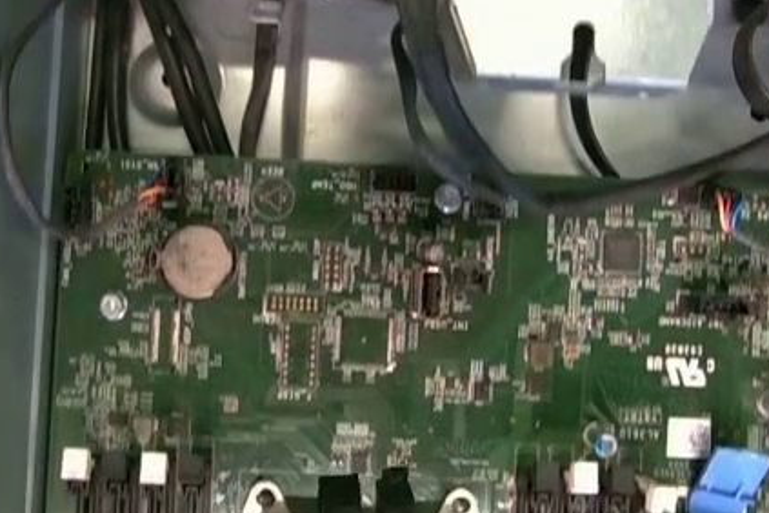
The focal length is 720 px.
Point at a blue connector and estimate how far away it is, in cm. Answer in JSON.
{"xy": [735, 473], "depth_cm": 20.3}
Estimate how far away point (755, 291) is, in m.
0.211
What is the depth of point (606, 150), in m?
0.224
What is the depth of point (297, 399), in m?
0.206
